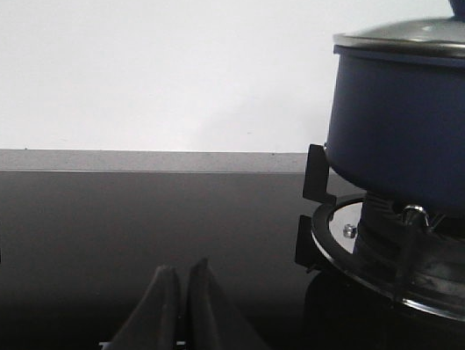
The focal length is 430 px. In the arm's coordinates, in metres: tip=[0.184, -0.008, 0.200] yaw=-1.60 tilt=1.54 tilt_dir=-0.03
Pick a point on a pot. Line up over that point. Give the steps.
Pot: pixel (398, 126)
Where the gripper would land: below the picture
Error right in the picture ≈ 0.126 m
Error up in the picture ≈ 0.146 m
Picture right, in the arm's axes = (cos(yaw), sin(yaw)) = (cos(-1.60), sin(-1.60)) = (-0.029, -1.000)
Picture up, in the arm's axes = (-sin(yaw), cos(yaw)) = (1.000, -0.029)
Move = error right * picture right + error up * picture up = 0.126 * (-0.029, -1.000) + 0.146 * (1.000, -0.029) = (0.142, -0.130) m
Goal = tip + move = (0.184, -0.008) + (0.142, -0.130) = (0.326, -0.138) m
Distance to move = sqrt(0.142^2 + (-0.130)^2) = 0.193 m
Lined up to begin with (within 0.02 m)? 0.193 >= 0.02, so no
